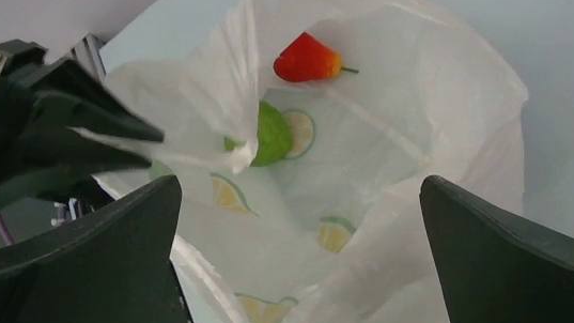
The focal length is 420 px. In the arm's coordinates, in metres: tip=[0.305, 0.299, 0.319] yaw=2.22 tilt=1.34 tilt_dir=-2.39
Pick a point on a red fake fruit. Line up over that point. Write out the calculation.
Red fake fruit: pixel (306, 58)
Where the gripper would land: (417, 272)
Offset right in the picture ≈ -0.097 m
Offset up in the picture ≈ 0.243 m
Picture right, in the arm's axes = (cos(yaw), sin(yaw)) = (cos(2.22), sin(2.22)) = (-0.605, 0.797)
Picture up, in the arm's axes = (-sin(yaw), cos(yaw)) = (-0.797, -0.605)
Move = offset right * picture right + offset up * picture up = -0.097 * (-0.605, 0.797) + 0.243 * (-0.797, -0.605) = (-0.135, -0.224) m
Target = tip + move = (0.305, 0.299) + (-0.135, -0.224) = (0.170, 0.075) m
Distance to move = sqrt((-0.135)^2 + (-0.224)^2) = 0.262 m
Already lined up (within 0.02 m)? 0.262 >= 0.02, so no
